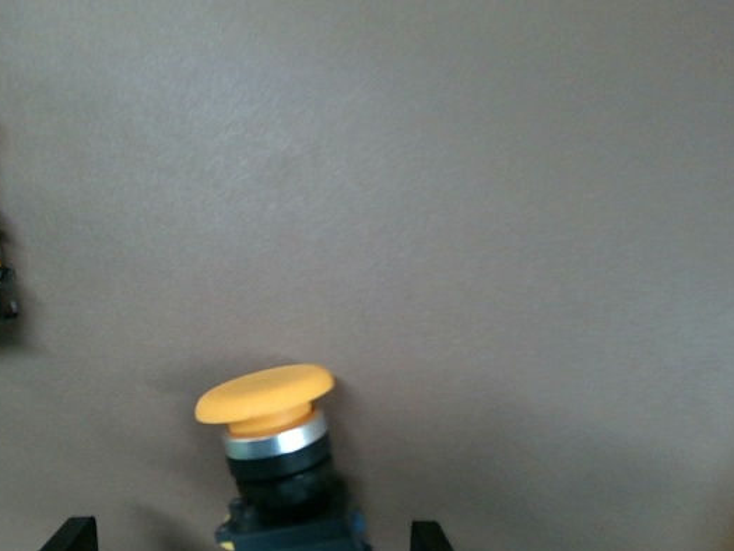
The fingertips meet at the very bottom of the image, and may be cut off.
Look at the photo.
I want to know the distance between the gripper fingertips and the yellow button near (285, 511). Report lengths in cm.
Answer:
approximately 2.5 centimeters
